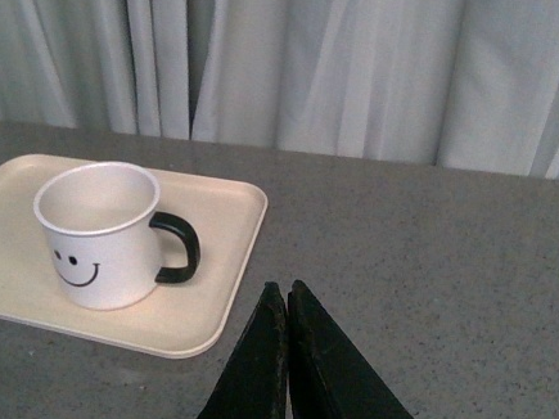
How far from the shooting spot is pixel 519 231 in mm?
514

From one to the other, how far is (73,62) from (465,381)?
56.5 cm

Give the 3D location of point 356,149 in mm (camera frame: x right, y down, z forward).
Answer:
(91, -72, 615)

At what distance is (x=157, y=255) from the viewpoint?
41.1cm

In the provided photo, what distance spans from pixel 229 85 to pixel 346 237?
0.770 feet

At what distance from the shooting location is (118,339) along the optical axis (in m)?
0.38

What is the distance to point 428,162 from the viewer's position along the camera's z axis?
0.64 meters

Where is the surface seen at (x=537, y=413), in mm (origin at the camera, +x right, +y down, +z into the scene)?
(168, 133, 352)

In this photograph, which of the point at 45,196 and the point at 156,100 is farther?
the point at 156,100

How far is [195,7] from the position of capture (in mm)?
547

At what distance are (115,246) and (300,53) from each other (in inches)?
11.73

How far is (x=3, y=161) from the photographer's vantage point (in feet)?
1.98

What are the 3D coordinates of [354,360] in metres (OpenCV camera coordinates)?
(0.011, 0.022, 0.078)

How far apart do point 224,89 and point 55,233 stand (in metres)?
0.31

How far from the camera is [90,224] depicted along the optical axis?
442 millimetres

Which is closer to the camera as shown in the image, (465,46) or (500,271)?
(500,271)

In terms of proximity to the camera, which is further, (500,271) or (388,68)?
(388,68)

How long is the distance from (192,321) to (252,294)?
0.06m

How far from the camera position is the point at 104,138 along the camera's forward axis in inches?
25.77

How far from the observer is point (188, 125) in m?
0.64

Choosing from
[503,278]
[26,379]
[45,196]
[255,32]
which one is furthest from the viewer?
[255,32]

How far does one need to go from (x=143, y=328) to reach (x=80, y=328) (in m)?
0.05

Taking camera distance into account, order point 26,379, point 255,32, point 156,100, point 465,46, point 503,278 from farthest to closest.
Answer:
1. point 156,100
2. point 255,32
3. point 465,46
4. point 503,278
5. point 26,379
